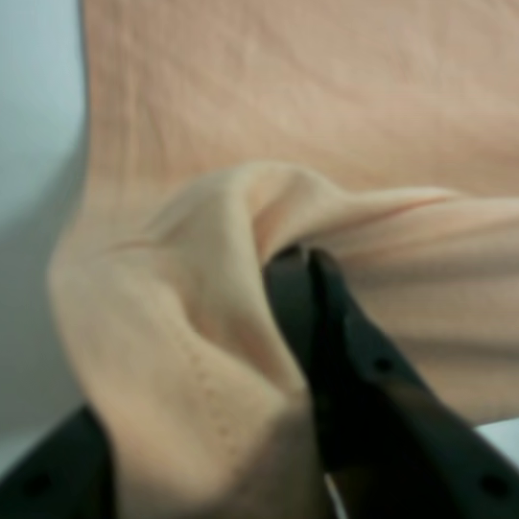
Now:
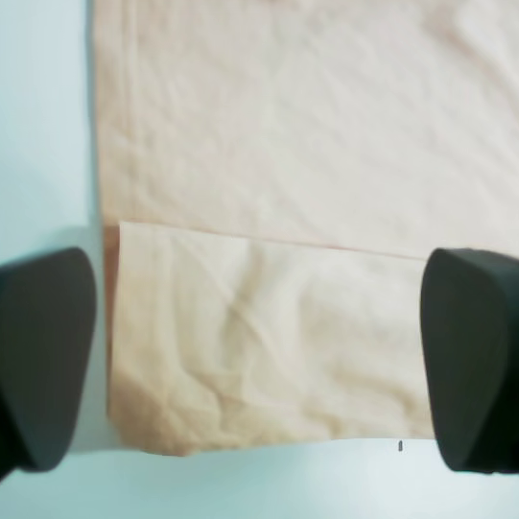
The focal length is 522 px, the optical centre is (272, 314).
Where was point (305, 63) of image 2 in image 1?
out of view
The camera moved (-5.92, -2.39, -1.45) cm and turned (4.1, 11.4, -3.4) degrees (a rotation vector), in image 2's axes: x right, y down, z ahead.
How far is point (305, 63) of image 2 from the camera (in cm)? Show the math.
Match in image 1: out of view, so can't triangulate
Depth ≈ 26.6 cm
